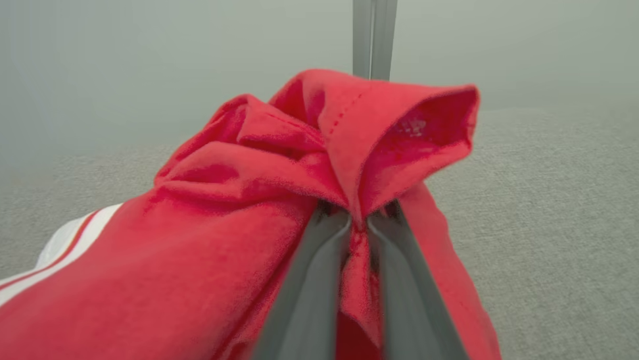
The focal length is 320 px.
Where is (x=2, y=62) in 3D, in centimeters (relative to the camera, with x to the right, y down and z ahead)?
(-52.3, -19.4, 53.9)

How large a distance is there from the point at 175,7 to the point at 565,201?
569 millimetres

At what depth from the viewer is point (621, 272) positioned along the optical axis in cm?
17.7

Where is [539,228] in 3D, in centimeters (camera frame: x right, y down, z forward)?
(14.8, 3.3, 20.5)

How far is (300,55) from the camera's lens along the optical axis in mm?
566

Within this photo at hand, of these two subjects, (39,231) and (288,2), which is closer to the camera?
(39,231)

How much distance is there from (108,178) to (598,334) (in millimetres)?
353

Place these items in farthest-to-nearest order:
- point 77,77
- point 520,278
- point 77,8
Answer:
point 77,77
point 77,8
point 520,278

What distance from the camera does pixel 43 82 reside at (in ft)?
1.861

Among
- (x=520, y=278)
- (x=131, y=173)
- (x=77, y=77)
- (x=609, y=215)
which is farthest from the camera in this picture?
(x=77, y=77)

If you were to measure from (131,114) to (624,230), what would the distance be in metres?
0.716

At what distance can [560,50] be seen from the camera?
59.1 centimetres

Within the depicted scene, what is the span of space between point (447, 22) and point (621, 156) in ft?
1.270

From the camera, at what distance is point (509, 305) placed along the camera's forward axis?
0.555 feet

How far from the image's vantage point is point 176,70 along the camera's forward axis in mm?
570

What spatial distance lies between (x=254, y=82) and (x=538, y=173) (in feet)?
1.606

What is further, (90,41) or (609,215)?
(90,41)

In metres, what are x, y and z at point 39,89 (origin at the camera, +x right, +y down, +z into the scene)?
(-0.486, -0.158, 0.574)

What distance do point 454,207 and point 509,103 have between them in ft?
1.894

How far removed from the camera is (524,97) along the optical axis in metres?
0.656

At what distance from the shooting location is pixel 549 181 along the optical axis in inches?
9.37

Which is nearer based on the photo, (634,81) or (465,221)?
(465,221)

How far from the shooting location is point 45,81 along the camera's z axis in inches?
22.27
